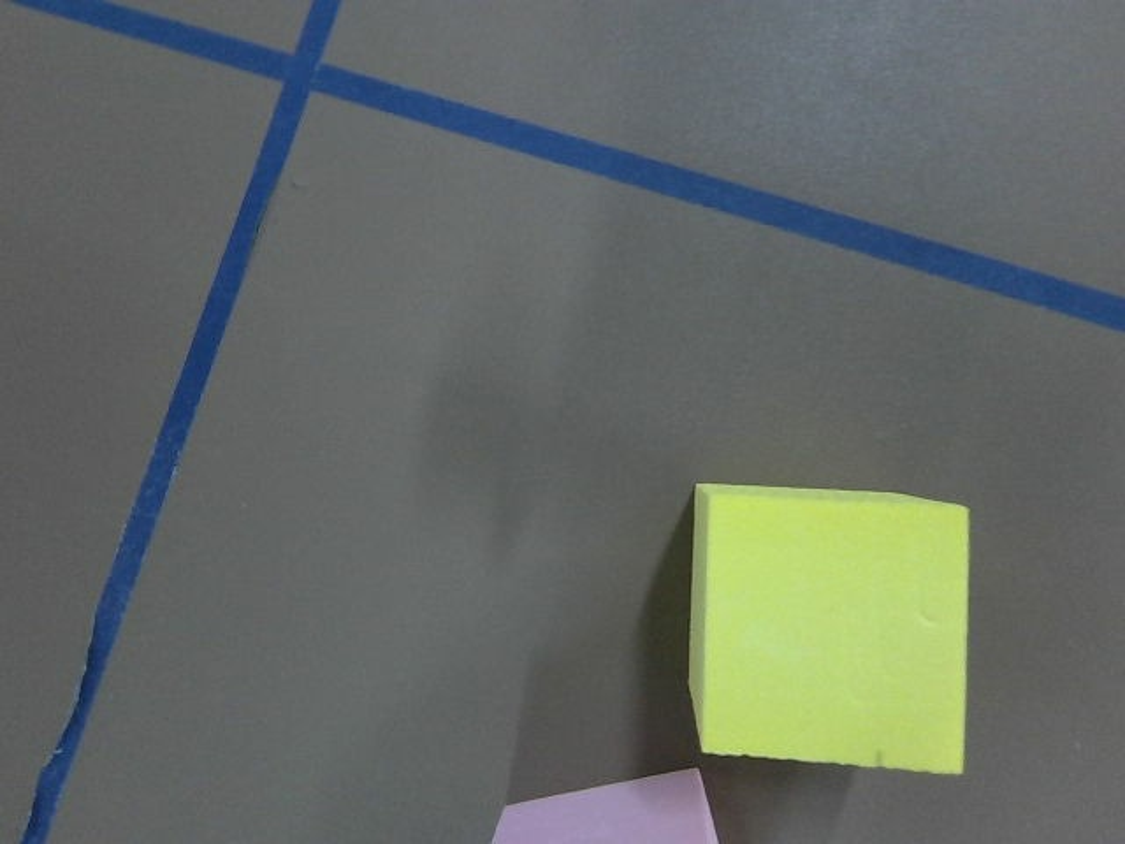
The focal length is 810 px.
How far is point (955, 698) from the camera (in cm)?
18.9
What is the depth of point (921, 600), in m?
0.190
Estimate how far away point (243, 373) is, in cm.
27.3
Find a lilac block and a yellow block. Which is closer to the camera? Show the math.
Lilac block: at (654, 809), depth ~ 24.8 cm
Yellow block: at (830, 596), depth ~ 19.3 cm
Depths: 19.3 < 24.8
Answer: yellow block
